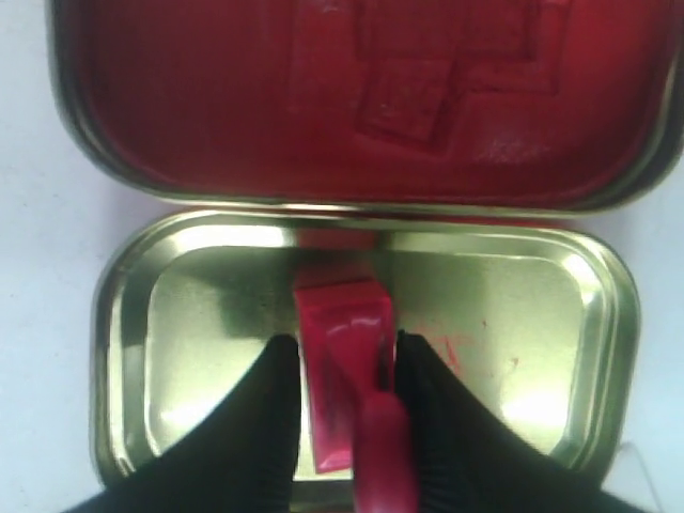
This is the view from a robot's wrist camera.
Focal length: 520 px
The surface at (126, 210) appears at a camera distance of 12.8 centimeters.
distance from the red stamp at (342, 330) to the gold-coloured tin lid at (214, 300) is roughly 3.6 centimeters
Comparing the surface at (597, 226) with the surface at (234, 448), the object at greater depth is the surface at (597, 226).
